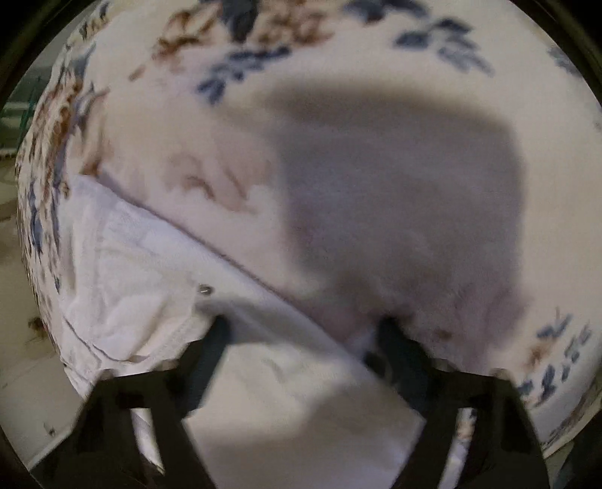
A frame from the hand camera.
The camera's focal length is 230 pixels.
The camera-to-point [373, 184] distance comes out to 8 centimetres.
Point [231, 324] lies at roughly 10 centimetres from the camera.
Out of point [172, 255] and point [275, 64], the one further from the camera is point [172, 255].
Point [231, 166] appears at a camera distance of 8 centimetres.
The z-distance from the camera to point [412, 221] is 8 centimetres.
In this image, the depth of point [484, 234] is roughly 7 centimetres.
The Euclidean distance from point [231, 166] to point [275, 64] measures 5 centimetres.
